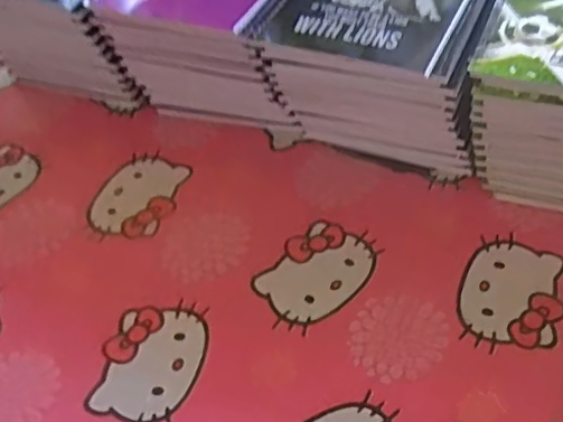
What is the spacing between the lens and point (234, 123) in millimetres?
626

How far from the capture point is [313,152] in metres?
0.594

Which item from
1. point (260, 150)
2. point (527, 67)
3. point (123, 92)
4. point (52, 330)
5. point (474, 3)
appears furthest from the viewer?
point (123, 92)

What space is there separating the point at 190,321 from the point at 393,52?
0.243 metres

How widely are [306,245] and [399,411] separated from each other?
149mm

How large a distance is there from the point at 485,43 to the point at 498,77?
3.5cm

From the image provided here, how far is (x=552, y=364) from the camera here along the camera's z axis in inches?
16.54

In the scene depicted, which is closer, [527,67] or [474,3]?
[527,67]

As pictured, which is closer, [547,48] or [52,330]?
[547,48]

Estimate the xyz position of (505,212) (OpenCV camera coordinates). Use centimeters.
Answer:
(17.3, 0.3, 50.0)

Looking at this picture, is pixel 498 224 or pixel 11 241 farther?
pixel 11 241

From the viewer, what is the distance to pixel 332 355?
0.471m

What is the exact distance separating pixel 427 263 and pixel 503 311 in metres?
0.068

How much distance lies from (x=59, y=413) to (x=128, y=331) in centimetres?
6.3

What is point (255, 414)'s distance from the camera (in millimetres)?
461

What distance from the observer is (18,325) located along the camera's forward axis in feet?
1.837

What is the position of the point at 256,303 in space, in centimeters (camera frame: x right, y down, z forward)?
(-1.3, 6.5, 50.9)

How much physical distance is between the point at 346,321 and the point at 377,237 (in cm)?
7.2

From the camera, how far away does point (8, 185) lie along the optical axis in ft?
2.157

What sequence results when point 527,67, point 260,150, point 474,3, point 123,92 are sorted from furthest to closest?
point 123,92 > point 260,150 > point 474,3 > point 527,67

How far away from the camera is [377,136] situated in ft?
1.793

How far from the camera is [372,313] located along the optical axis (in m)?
0.484

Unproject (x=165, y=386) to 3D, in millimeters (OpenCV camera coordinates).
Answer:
(-71, 115, 495)
